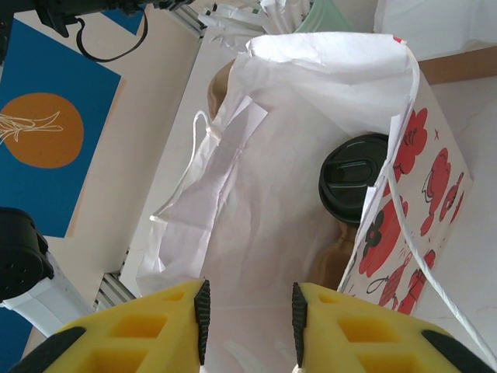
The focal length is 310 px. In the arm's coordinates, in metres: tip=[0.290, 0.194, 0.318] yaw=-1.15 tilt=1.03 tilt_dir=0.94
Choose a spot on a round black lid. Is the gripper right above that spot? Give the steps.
Round black lid: at (353, 177)
Going straight down, the gripper lands at: (440, 302)
Offset right in the image ≈ -0.029 m
Offset up in the image ≈ 0.107 m
Image right, in the arm's axes = (cos(yaw), sin(yaw)) = (cos(-1.15), sin(-1.15)) = (0.408, -0.913)
Image up, in the arm's axes = (-sin(yaw), cos(yaw)) = (0.913, 0.408)
Move = offset right × image right + offset up × image up = -0.029 × (0.408, -0.913) + 0.107 × (0.913, 0.408) = (0.086, 0.070) m
New position = tip + move = (0.290, 0.194) + (0.086, 0.070) = (0.376, 0.264) m
Length of the move = √(0.086² + 0.070²) = 0.111 m
Lined up (within 0.02 m)? 0.111 ≥ 0.02, so no
